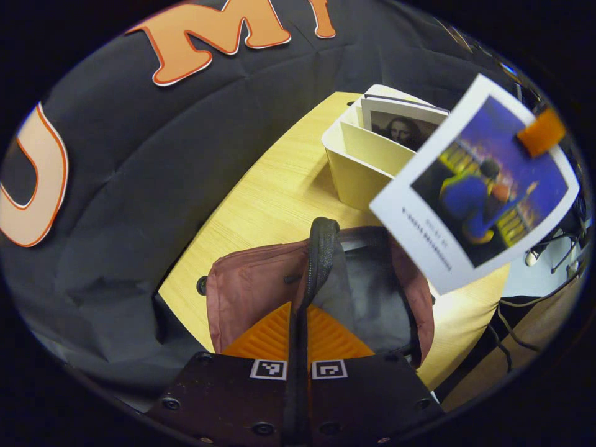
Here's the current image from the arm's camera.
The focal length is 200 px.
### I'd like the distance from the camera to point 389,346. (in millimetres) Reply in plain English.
The range from the camera to point 389,346 is 253 millimetres.

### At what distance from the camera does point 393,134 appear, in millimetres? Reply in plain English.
The camera sees point 393,134 at a depth of 318 millimetres.

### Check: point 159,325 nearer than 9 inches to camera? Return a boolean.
False

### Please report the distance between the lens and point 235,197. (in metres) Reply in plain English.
Point 235,197 appears at a camera distance of 0.544 metres.

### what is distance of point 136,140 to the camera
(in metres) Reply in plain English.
Looking through the camera, point 136,140 is about 0.216 metres away.

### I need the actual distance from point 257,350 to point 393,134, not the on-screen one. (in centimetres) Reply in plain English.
The direct distance between point 257,350 and point 393,134 works out to 41.5 centimetres.

